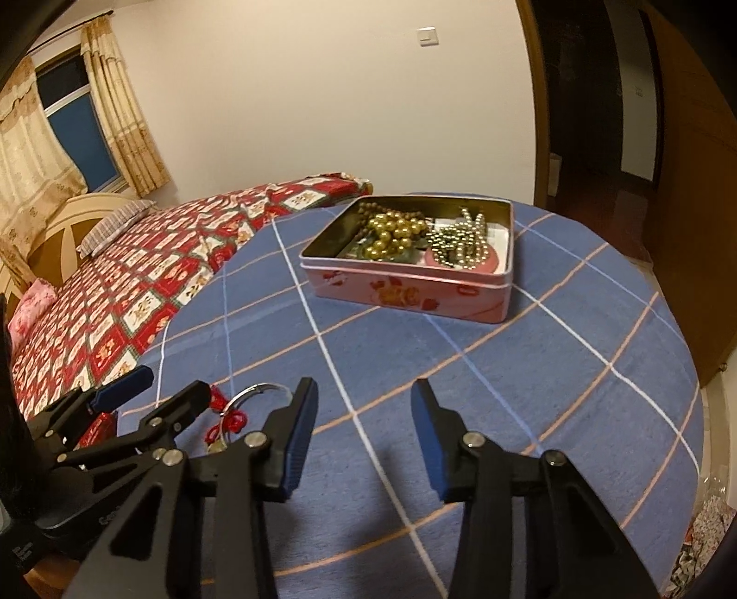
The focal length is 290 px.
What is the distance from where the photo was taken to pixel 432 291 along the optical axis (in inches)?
8.87

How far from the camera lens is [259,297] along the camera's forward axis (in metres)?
0.314

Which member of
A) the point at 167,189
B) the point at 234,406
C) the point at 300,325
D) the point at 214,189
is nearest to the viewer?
the point at 234,406

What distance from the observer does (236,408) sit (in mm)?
206

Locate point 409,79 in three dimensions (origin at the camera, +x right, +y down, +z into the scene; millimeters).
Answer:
(202, -1041, 1033)

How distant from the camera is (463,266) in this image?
0.270 m

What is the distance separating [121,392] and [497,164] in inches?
58.45

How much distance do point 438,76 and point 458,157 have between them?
427 millimetres

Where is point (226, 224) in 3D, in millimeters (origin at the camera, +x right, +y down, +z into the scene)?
(-294, -160, 524)

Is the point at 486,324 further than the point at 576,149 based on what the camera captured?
No

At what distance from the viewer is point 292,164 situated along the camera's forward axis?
1.655 meters

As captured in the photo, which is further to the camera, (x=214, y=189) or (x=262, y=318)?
(x=214, y=189)

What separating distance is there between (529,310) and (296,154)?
1751 mm

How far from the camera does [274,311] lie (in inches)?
11.42

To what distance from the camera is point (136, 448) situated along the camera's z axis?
0.276ft

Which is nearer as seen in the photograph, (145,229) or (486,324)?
(486,324)

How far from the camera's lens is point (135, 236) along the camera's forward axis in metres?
0.977

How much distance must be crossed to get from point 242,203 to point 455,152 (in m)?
1.091

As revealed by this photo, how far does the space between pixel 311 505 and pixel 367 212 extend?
298 millimetres

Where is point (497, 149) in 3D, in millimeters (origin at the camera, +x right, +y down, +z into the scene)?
(610, -711, 1106)

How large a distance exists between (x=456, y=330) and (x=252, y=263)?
28.3 cm

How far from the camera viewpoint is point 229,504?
4.7 cm

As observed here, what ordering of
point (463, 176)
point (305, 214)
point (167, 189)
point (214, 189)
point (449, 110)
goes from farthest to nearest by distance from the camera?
point (214, 189) > point (167, 189) > point (463, 176) > point (449, 110) > point (305, 214)
